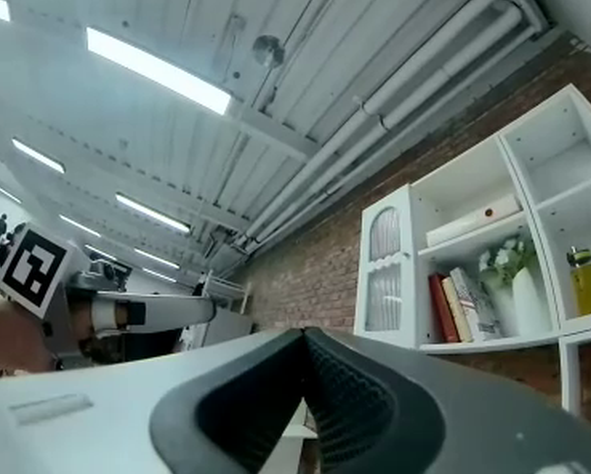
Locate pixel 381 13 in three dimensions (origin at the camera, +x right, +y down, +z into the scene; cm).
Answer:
(50.5, -132.6, 104.4)

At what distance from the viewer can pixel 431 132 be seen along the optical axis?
1.350 metres

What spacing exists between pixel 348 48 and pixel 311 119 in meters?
0.664

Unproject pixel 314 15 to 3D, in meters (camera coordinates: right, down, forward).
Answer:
(0.104, -1.369, 1.146)

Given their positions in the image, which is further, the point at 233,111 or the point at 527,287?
the point at 233,111

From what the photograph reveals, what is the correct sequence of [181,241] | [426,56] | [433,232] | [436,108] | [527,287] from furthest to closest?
1. [181,241]
2. [436,108]
3. [426,56]
4. [433,232]
5. [527,287]

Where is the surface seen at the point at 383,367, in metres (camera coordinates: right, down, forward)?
(0.029, 0.045, 0.075)

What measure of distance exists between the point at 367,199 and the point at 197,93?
1.431 metres

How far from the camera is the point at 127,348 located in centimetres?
20.2

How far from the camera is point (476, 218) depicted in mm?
632

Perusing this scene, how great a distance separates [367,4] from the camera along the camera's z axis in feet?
3.340

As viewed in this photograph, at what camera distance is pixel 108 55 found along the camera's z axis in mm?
1160

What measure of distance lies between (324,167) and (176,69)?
4.213 ft

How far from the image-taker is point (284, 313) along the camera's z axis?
2.320 m

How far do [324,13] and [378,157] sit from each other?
1026mm

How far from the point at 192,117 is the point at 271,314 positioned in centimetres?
216.6

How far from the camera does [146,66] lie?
124.3 centimetres

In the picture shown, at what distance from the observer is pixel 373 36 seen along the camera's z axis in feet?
3.876

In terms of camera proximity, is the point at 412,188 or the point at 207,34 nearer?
the point at 412,188

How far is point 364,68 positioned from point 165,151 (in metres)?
2.359

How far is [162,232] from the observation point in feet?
13.788

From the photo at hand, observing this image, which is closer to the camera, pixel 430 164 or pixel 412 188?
pixel 412 188

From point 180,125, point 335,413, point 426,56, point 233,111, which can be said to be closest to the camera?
point 335,413
